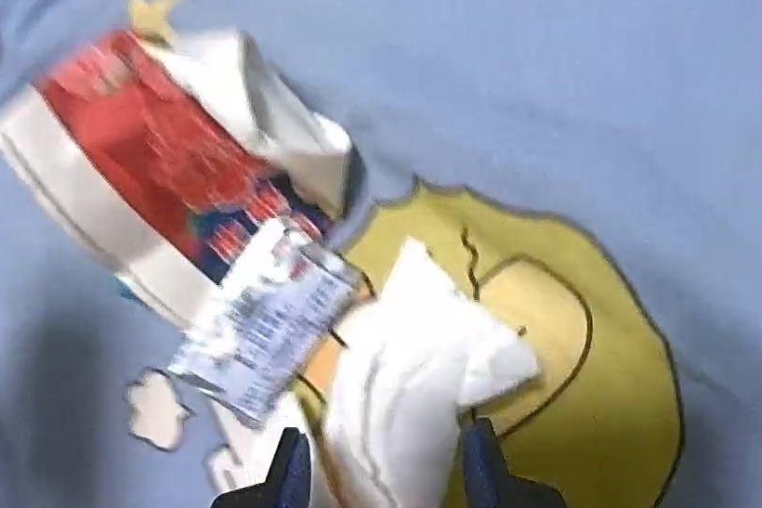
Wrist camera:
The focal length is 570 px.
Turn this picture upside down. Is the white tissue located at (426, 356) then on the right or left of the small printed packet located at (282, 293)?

left

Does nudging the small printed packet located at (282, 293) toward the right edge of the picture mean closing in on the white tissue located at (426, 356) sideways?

yes

